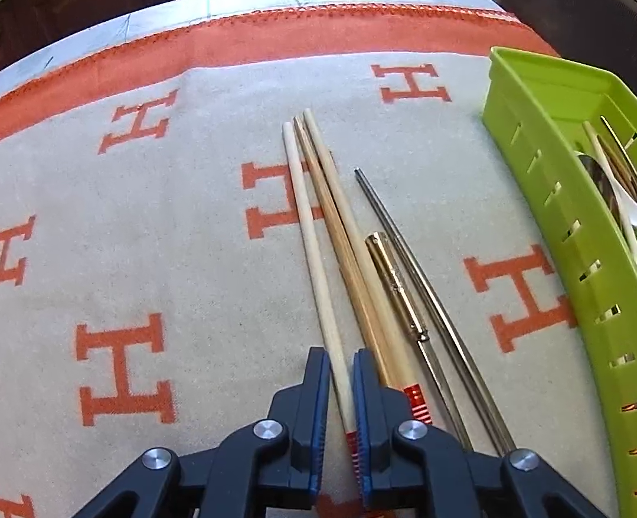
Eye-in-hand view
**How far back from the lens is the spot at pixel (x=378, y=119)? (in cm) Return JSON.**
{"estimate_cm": 19.2}

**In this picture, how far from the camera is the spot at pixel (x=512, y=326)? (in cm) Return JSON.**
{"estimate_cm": 13.5}

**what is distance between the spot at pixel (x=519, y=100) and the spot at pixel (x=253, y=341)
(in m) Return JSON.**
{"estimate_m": 0.166}

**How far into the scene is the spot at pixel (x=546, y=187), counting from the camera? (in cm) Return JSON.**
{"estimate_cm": 14.5}

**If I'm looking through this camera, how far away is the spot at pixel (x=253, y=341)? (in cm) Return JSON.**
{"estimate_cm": 13.4}

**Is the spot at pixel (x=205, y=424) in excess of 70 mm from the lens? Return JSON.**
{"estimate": true}

